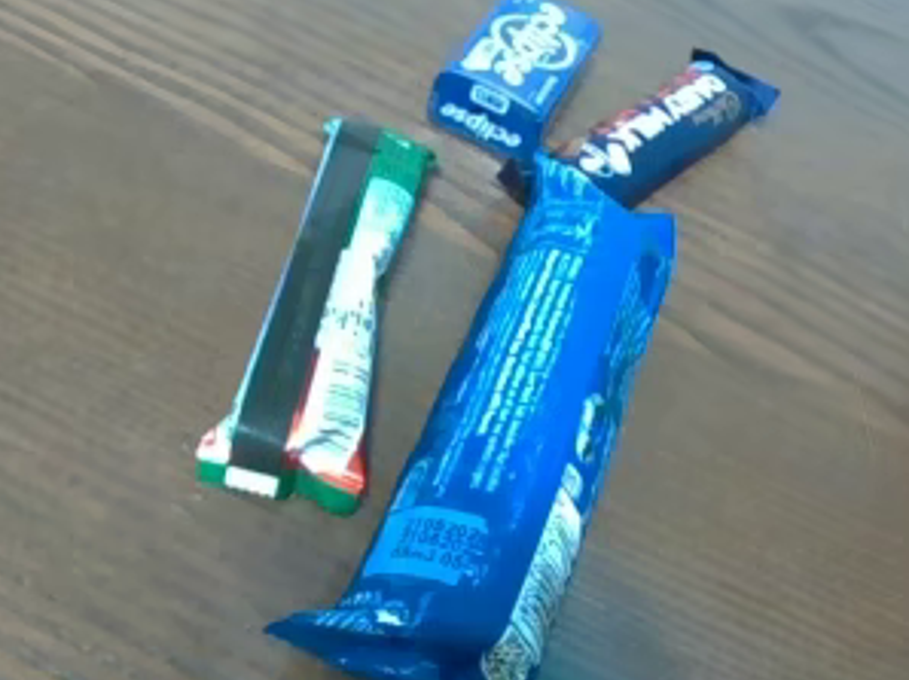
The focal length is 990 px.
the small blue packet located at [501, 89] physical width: 0.04 m.
